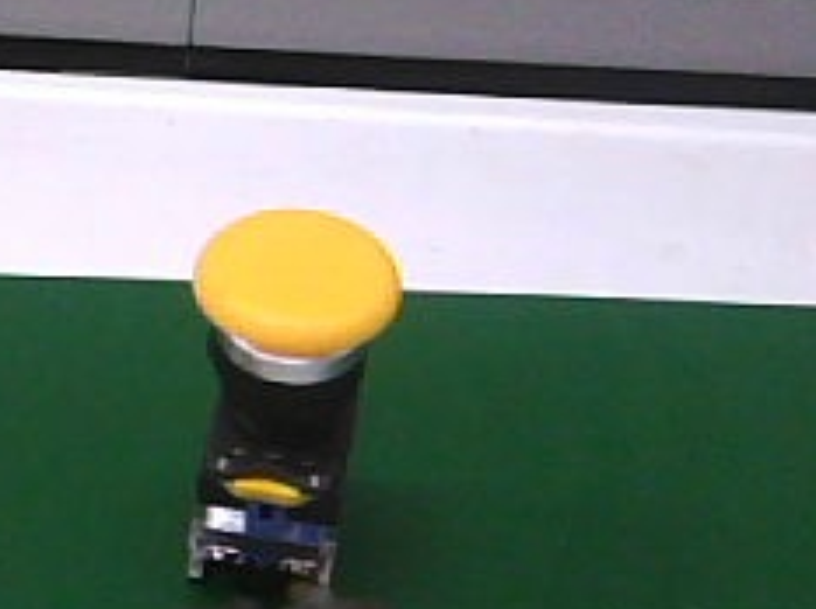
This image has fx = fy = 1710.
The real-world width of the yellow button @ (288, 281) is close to 1.5 inches.
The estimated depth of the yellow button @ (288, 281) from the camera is 12.5 inches.
